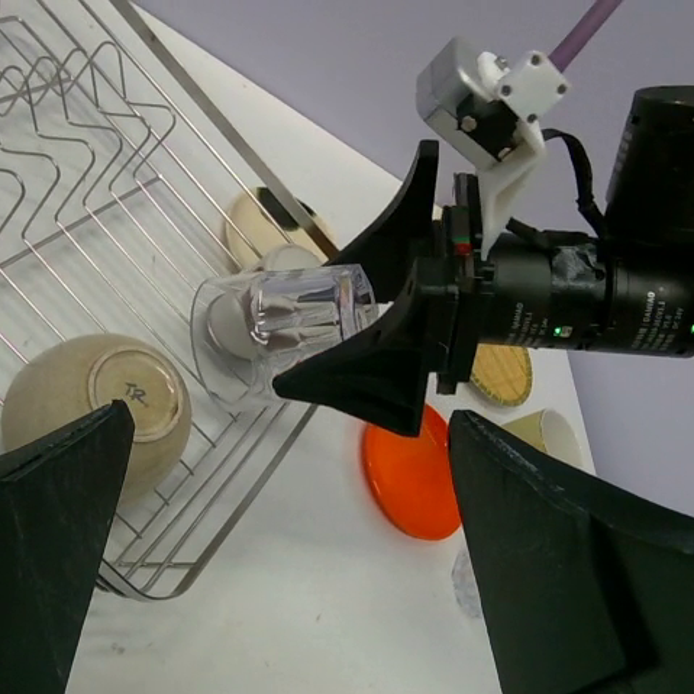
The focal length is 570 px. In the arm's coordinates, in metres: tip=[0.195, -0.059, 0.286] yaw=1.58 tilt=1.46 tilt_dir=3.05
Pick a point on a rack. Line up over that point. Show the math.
Rack: pixel (47, 174)
Where the gripper would land: (4, 564)
Gap right in the picture ≈ -0.049 m (measured parallel to the ground, though from here the point appears right of the landing spot)
Gap up in the picture ≈ 0.293 m
Picture right, in the arm's axes = (cos(yaw), sin(yaw)) = (cos(1.58), sin(1.58)) = (-0.009, 1.000)
Picture up, in the arm's axes = (-sin(yaw), cos(yaw)) = (-1.000, -0.009)
Move = gap right × picture right + gap up × picture up = -0.049 × (-0.009, 1.000) + 0.293 × (-1.000, -0.009) = (-0.293, -0.052) m
New position = tip + move = (0.195, -0.059) + (-0.293, -0.052) = (-0.098, -0.111) m
Length of the move = √((-0.293)² + (-0.052)²) = 0.298 m
Lined up before the move (within 0.02 m)? 0.298 ≥ 0.02, so no
